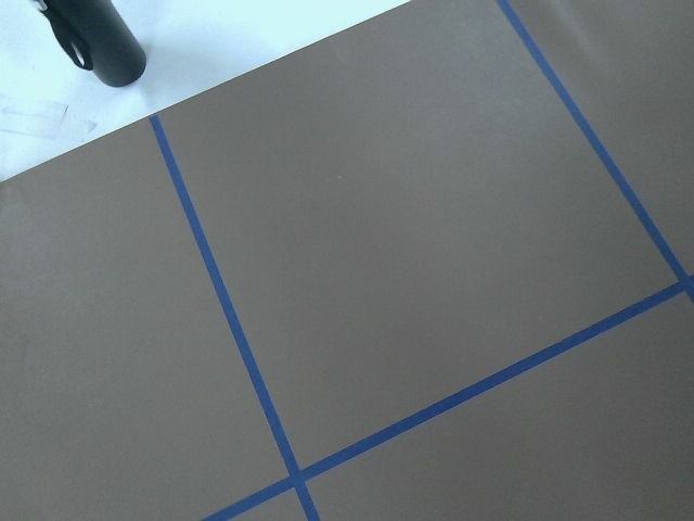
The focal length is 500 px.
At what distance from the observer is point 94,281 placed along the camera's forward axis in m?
0.500

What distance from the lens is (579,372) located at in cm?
45.5

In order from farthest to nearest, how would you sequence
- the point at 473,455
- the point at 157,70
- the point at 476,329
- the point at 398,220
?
the point at 157,70 → the point at 398,220 → the point at 476,329 → the point at 473,455

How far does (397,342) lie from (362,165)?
0.602 feet

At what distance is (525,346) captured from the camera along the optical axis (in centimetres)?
46.4

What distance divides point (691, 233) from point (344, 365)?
1.165ft

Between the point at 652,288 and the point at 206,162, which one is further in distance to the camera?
the point at 206,162

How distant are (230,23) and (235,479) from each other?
1.576 ft

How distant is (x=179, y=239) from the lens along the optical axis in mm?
506

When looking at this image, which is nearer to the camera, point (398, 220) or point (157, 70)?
point (398, 220)

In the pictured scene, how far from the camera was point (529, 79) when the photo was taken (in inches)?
20.95

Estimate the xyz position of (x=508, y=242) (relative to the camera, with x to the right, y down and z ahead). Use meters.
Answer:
(0.156, -0.020, 0.489)

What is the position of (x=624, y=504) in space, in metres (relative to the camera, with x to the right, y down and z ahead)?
(0.235, 0.205, 0.425)

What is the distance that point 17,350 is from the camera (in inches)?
19.20

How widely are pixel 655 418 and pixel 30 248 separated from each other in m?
0.617

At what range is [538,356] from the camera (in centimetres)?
46.1

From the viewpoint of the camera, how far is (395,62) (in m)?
0.546

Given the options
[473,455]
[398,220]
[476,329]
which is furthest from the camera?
[398,220]

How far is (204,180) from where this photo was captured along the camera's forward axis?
1.710 feet

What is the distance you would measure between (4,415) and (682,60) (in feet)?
2.520

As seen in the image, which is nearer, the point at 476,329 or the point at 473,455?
the point at 473,455

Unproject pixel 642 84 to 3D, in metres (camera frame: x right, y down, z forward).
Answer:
(0.309, -0.186, 0.524)

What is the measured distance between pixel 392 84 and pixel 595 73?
215 mm
